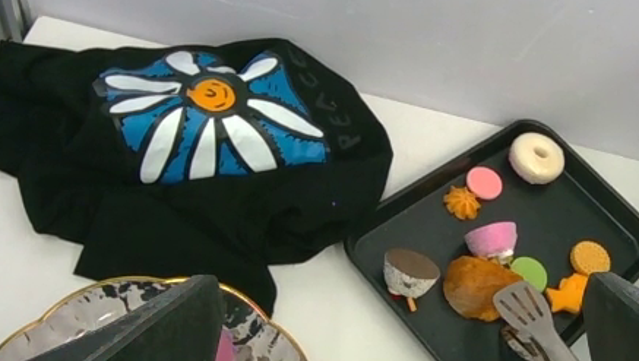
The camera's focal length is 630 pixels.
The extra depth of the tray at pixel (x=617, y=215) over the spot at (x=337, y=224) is 13.1 centimetres.
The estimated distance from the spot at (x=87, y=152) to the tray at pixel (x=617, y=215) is 59.2 centimetres.
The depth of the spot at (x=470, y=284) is 61.8 centimetres.
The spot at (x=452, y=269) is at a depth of 63.9 centimetres.
